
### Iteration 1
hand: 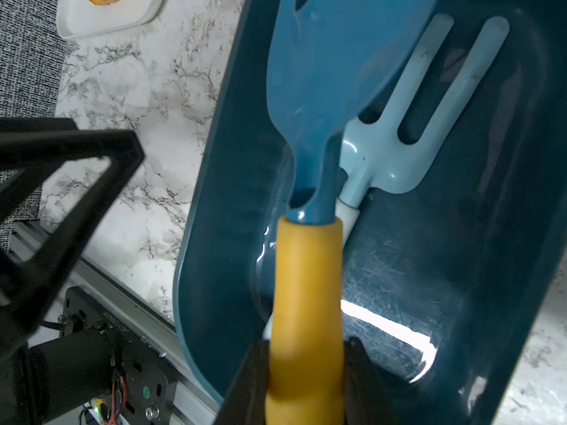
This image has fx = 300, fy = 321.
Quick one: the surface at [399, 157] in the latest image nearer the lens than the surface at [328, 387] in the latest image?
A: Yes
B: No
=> B
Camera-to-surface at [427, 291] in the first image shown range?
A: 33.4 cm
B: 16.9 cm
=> B

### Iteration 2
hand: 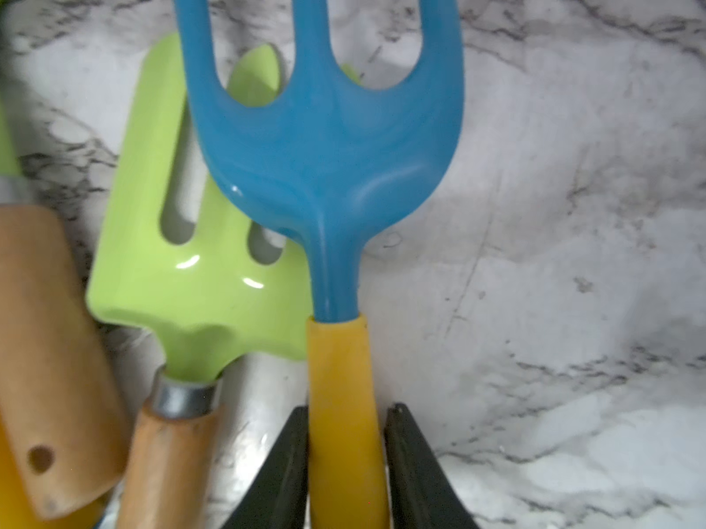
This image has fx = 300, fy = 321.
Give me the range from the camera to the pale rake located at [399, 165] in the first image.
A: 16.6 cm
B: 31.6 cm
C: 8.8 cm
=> A
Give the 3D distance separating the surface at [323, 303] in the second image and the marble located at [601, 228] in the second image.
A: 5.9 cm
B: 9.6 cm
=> B

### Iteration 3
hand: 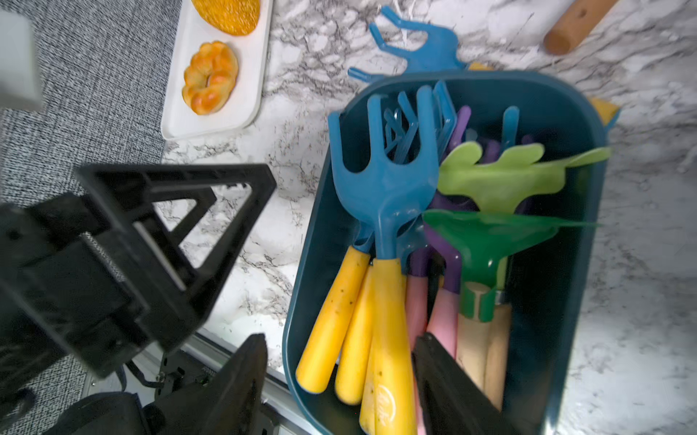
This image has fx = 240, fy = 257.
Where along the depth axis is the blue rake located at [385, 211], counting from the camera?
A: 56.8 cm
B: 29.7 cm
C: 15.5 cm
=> C
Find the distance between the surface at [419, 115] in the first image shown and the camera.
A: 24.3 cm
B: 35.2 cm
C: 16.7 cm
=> C
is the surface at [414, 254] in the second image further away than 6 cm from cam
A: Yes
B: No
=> A
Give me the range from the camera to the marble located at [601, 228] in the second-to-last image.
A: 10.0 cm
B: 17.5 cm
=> A
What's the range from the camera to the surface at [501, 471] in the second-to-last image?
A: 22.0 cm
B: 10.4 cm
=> B
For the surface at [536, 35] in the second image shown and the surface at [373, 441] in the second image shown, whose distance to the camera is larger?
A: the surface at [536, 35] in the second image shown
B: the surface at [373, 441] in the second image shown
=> A
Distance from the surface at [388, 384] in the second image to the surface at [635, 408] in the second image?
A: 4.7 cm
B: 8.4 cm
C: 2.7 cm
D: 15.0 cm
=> B
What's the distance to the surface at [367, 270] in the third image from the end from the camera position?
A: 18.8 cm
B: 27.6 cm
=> A
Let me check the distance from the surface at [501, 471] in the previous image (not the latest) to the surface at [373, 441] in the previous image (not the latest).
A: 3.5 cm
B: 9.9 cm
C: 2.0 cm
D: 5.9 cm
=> D
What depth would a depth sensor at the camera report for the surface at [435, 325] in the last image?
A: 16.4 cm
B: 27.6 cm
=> A
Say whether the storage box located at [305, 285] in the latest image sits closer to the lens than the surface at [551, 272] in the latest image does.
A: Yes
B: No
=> B
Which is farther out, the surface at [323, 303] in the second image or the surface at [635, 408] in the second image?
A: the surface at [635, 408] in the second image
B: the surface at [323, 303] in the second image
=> A
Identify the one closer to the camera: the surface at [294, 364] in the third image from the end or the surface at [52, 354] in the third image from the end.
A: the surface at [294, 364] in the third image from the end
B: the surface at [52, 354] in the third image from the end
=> A
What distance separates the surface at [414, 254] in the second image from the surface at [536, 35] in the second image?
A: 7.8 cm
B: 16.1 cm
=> A
